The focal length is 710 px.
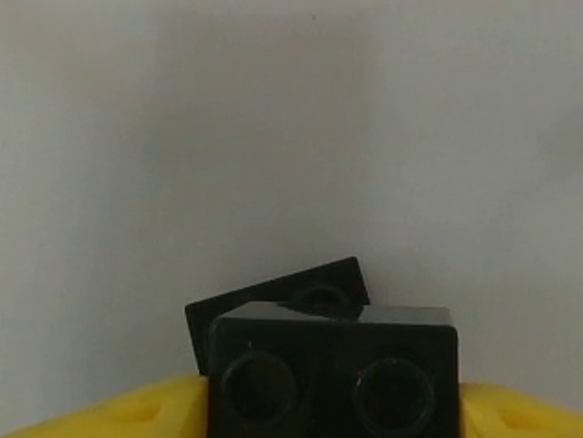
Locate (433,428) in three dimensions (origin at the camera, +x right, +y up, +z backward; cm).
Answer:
(1.7, -2.5, -8.7)

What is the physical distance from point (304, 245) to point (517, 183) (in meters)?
0.045

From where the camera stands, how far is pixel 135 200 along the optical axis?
0.150 meters

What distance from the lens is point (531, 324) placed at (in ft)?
0.449

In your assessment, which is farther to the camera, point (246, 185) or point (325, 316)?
point (246, 185)

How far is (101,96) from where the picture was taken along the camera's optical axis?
146 mm

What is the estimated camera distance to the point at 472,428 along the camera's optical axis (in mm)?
81

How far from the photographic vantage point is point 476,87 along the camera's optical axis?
145mm

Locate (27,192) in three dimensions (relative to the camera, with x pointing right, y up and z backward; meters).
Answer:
(-0.053, 0.006, -0.145)

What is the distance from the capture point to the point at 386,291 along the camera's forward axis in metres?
0.142

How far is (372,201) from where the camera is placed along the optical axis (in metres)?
0.144

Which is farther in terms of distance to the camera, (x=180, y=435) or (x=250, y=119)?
(x=250, y=119)

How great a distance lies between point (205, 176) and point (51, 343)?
46mm

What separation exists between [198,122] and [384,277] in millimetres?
51

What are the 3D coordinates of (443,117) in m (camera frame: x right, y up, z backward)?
(0.032, 0.021, -0.144)

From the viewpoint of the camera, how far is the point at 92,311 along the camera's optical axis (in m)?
0.148

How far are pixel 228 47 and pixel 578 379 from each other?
0.319 feet

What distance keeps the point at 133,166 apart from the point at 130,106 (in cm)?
1.3

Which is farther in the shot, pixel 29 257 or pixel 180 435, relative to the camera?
pixel 29 257

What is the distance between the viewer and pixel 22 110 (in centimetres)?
13.9
